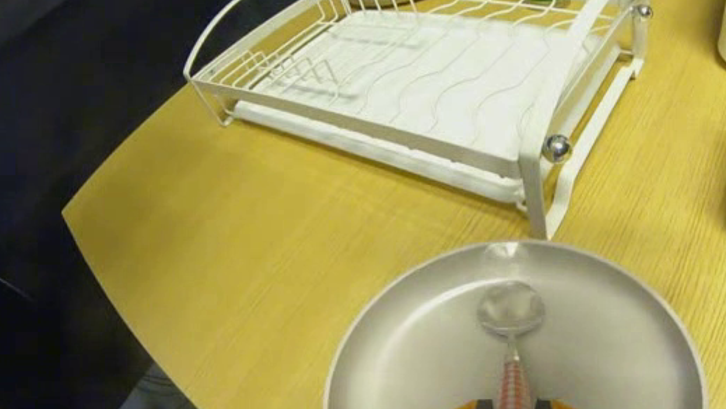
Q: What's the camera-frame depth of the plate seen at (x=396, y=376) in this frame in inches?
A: 9.0
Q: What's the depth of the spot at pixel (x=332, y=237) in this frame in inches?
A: 13.4
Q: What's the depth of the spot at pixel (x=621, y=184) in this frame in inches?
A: 10.8
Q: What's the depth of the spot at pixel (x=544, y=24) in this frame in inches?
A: 16.9
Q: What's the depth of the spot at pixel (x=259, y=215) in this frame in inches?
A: 15.4
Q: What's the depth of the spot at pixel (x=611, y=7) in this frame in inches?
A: 13.0
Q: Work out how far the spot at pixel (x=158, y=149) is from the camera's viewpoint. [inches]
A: 22.2
